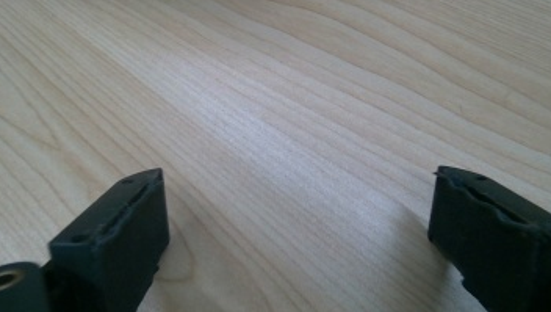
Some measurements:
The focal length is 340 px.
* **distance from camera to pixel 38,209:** 10.5 centimetres.
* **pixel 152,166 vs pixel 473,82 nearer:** Pixel 152,166.
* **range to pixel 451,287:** 9.5 centimetres.
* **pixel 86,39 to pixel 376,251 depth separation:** 4.3 centimetres.
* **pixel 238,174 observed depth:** 11.2 centimetres.
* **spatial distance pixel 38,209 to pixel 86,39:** 7.6 centimetres.
